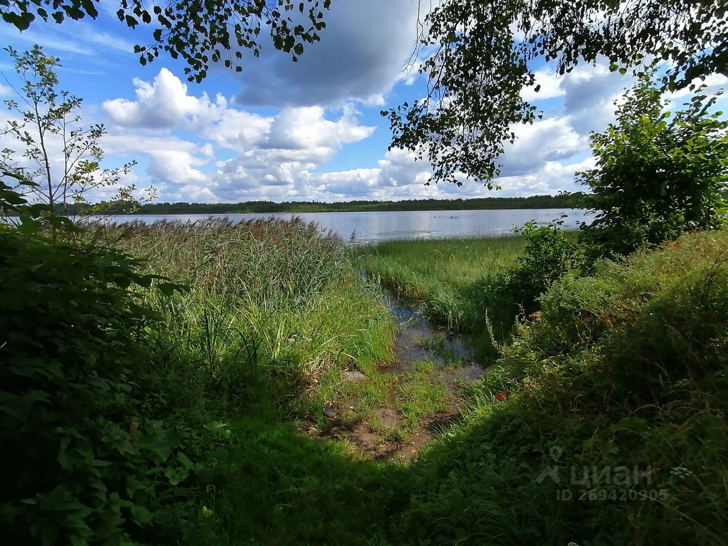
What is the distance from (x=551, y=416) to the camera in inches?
103

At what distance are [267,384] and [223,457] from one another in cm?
147

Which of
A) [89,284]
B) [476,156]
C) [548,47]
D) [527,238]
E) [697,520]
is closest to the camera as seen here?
[697,520]

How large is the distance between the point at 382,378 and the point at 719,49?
5548 millimetres

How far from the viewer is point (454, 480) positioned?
2.55 metres

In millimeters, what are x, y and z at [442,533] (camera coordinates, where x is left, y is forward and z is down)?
(-512, 2203, 1703)

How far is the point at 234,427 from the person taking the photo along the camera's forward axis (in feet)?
11.3

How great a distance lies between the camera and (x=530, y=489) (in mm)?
2090

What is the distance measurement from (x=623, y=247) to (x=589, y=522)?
5204mm

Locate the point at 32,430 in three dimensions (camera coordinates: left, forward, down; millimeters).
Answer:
(1447, 1469, 689)

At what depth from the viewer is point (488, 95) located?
18.8 ft

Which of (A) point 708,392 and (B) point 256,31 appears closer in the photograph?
(A) point 708,392

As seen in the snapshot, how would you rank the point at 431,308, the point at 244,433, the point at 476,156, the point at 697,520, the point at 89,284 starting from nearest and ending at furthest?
the point at 697,520
the point at 89,284
the point at 244,433
the point at 476,156
the point at 431,308

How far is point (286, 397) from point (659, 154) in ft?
23.1

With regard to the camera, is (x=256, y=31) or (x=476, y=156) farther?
(x=476, y=156)

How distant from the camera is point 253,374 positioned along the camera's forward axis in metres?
4.39

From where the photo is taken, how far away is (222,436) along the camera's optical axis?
3227mm

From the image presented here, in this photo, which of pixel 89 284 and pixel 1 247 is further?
pixel 89 284

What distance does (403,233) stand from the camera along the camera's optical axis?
29.8 meters

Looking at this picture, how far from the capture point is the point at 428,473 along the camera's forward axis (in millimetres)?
2838

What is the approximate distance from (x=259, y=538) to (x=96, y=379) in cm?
151

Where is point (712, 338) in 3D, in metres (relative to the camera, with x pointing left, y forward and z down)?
(-2.37, 2.29, 0.45)

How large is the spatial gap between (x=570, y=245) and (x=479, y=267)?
14.9 feet
